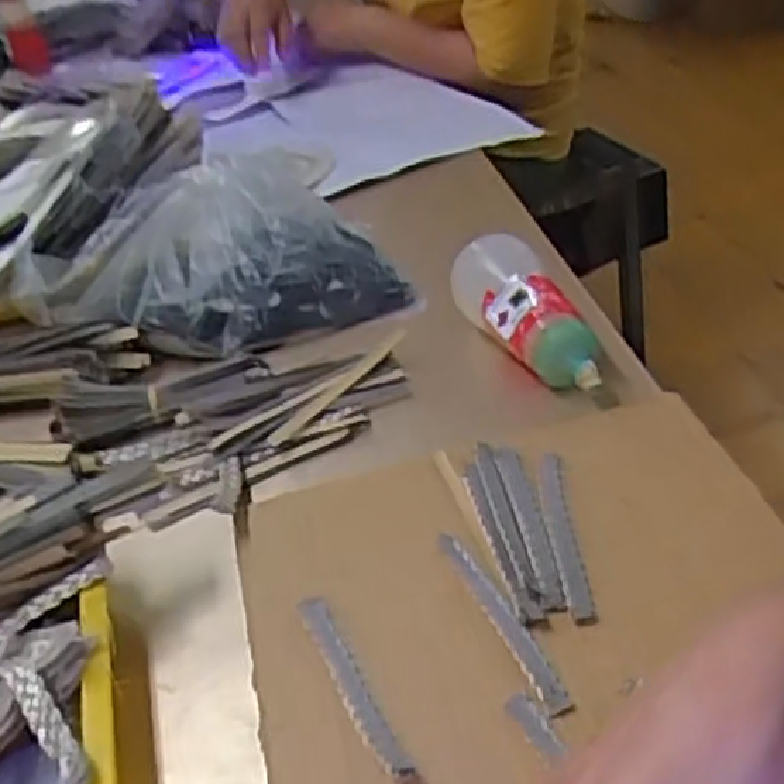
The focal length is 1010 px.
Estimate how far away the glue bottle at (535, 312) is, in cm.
69.2
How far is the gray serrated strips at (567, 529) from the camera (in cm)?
56.0
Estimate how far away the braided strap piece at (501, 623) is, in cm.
50.8
